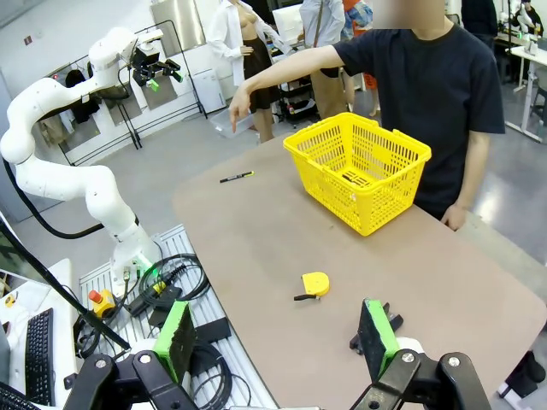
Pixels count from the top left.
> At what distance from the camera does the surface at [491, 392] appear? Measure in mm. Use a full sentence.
The estimated depth of the surface at [491, 392] from the camera is 400 mm.
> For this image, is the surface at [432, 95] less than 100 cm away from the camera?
Yes.
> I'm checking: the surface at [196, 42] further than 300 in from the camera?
No.
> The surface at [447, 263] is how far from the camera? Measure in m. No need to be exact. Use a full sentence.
The estimated depth of the surface at [447, 263] from the camera is 0.65 m.
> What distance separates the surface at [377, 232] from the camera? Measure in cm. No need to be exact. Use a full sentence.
The depth of the surface at [377, 232] is 79 cm.
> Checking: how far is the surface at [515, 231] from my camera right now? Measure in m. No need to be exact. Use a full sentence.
The distance from the camera to the surface at [515, 231] is 1.51 m.
